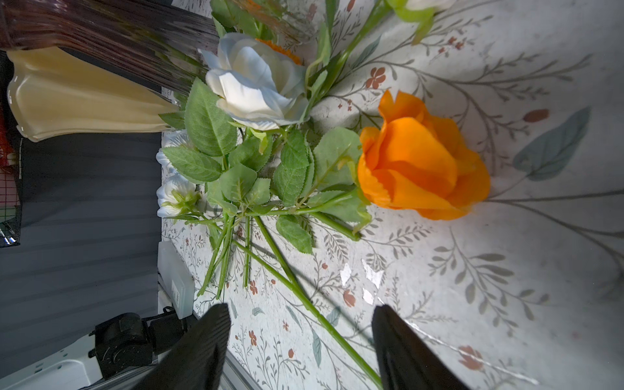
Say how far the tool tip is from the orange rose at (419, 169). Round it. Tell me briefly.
About 0.08 metres.
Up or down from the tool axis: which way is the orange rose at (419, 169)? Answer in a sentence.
It's up.
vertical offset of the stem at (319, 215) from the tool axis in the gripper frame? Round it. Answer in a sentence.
The gripper should go 0.02 metres down.
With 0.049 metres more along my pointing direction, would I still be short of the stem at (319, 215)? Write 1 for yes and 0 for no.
1
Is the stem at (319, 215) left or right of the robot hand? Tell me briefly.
Right, that's it.
